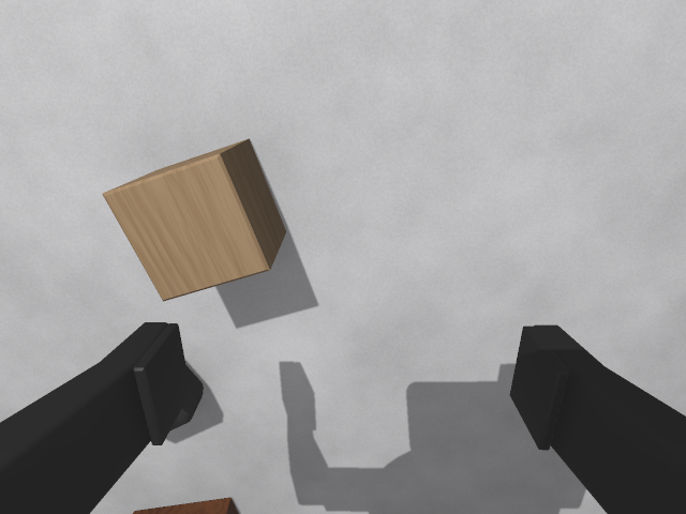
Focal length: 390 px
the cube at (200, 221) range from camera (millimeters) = 112
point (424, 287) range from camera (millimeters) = 160
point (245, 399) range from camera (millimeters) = 184
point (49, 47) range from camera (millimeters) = 127
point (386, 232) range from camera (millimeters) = 151
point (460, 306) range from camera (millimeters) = 163
